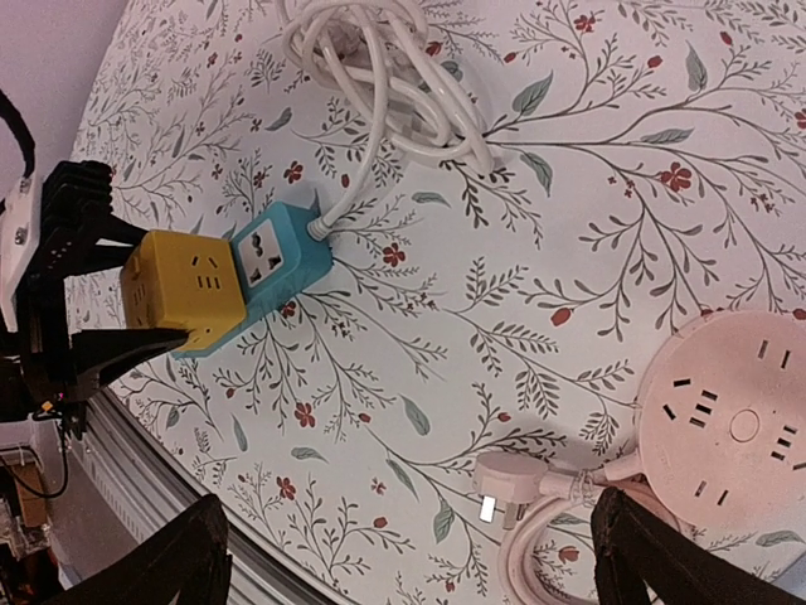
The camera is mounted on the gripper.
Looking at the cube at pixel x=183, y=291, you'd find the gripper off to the right in this shot.
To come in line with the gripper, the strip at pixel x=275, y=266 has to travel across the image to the right.
